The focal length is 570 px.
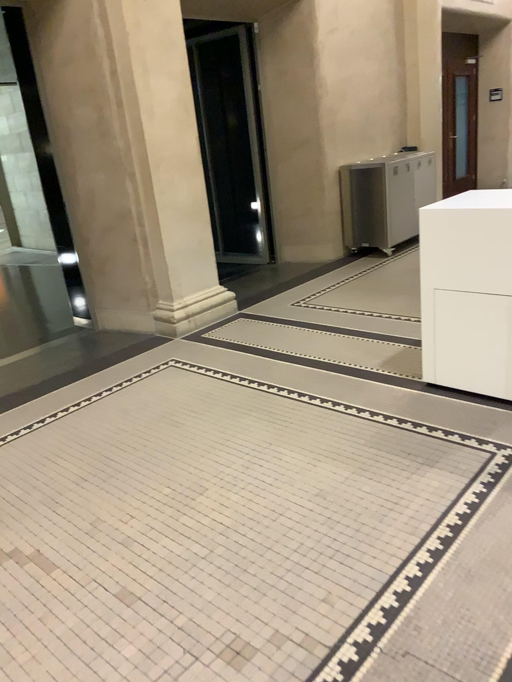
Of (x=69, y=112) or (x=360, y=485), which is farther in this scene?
(x=69, y=112)

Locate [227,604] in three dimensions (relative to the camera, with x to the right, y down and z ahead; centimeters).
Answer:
(-9, 89, 188)

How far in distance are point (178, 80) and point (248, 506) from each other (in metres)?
3.26

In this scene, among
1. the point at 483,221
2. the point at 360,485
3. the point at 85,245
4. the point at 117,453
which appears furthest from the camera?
the point at 85,245

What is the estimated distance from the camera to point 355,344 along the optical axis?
395 centimetres

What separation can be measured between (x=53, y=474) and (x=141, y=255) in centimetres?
221

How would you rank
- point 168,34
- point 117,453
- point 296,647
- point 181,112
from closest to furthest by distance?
point 296,647, point 117,453, point 168,34, point 181,112

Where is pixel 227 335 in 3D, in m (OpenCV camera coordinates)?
(-0.22, 0.02, 4.40)

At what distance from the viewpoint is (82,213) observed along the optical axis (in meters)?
4.58

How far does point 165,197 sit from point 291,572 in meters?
3.18

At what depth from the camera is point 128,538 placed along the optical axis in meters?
2.26

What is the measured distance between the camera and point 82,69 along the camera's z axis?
4.14 m

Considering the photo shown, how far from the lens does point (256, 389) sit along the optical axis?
3.45 metres

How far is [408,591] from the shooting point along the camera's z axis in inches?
72.1

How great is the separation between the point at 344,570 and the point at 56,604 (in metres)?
1.00

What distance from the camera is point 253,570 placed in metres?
2.01

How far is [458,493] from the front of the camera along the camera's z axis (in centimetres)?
226

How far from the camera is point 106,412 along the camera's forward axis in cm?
338

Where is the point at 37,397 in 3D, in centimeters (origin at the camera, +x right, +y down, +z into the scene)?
(-141, 41, 369)

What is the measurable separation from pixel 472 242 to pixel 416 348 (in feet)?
3.77

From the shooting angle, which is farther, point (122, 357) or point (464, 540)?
point (122, 357)

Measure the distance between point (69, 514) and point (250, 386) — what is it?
1375mm

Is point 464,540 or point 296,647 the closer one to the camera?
point 296,647
